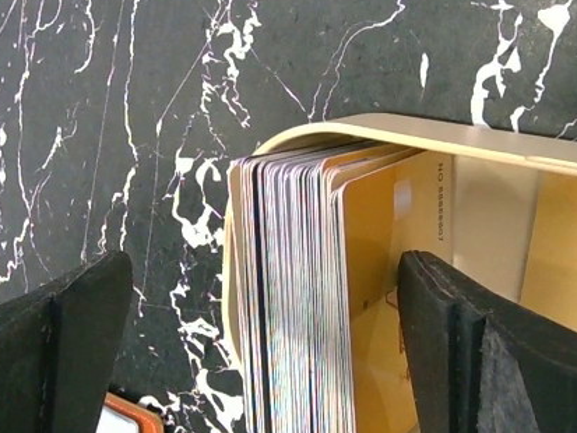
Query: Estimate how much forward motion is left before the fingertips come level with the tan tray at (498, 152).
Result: 0.005 meters
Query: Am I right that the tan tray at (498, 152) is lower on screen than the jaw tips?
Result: no
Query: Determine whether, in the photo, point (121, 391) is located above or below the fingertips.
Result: below
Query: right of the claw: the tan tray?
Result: yes
